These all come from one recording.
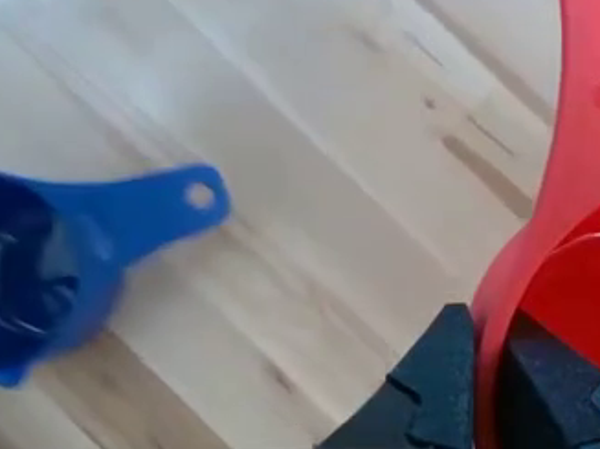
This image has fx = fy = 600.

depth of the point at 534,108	28.2 cm
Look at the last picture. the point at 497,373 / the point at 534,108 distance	23.2 cm
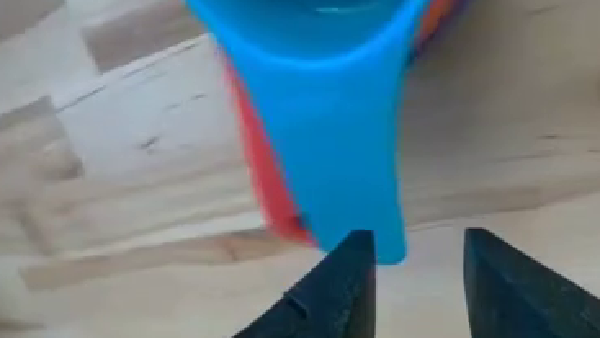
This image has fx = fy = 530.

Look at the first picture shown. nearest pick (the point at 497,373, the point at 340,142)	the point at 497,373
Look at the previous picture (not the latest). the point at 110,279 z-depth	26.3 cm
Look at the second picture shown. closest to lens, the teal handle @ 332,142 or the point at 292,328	the point at 292,328
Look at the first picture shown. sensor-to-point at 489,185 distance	28.4 cm
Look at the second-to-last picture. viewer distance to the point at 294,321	29.8 cm
